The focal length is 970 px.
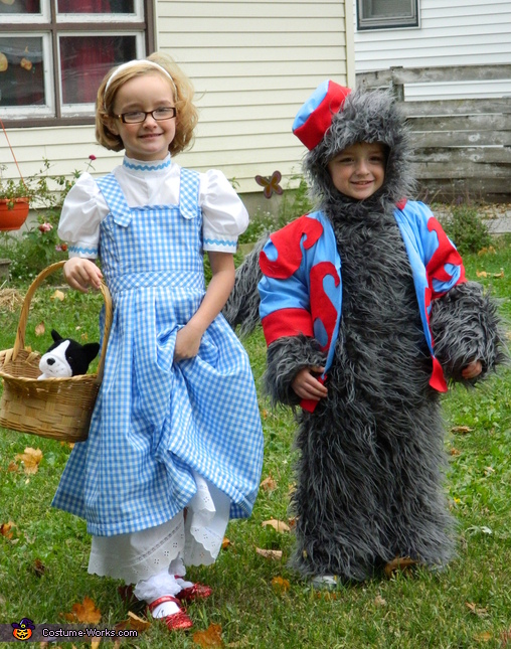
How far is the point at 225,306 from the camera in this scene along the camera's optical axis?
3.89 meters

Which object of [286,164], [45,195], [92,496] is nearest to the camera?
[92,496]

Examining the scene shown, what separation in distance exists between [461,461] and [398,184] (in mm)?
1892

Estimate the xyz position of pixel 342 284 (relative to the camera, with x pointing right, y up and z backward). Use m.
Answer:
(0.31, 0.14, -3.42)

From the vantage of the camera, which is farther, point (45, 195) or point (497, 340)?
point (45, 195)

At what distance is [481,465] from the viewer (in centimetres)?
475

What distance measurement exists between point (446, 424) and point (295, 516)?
69cm

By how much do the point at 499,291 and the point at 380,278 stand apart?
15.4 feet

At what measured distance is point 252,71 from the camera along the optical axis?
1034 centimetres

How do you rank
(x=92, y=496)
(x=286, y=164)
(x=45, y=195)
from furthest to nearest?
(x=286, y=164)
(x=45, y=195)
(x=92, y=496)

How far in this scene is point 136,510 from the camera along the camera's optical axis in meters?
3.14

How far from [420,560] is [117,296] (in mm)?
1475

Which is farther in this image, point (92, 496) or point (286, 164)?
point (286, 164)

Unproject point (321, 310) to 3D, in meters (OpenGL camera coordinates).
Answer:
(0.23, 0.05, -3.40)

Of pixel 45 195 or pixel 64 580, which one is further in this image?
pixel 45 195

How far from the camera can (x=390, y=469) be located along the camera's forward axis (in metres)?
3.54

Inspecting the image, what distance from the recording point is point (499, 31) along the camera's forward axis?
16328 mm

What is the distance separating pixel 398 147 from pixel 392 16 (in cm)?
1474

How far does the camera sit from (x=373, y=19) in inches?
682

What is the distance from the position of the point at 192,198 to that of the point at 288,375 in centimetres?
70

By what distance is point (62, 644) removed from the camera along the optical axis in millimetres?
3158

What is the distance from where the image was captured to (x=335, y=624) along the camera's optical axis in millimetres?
3197

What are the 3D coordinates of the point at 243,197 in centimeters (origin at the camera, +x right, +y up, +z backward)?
(-12, 136, -1045)
